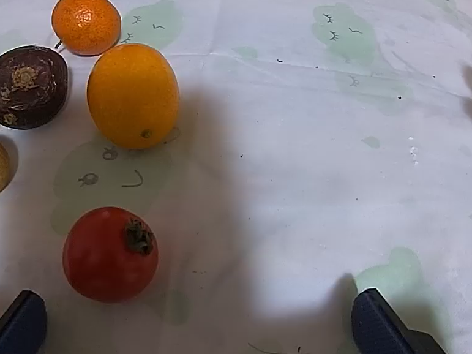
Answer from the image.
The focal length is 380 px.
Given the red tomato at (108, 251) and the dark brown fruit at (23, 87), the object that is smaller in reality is the red tomato.
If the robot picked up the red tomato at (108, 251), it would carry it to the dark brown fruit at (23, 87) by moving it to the left in the frame.
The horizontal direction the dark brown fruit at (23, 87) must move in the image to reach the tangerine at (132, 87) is right.
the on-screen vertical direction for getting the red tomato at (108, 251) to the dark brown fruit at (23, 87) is up
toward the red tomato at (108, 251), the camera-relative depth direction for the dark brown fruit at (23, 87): closer
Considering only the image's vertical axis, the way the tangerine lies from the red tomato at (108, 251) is up.
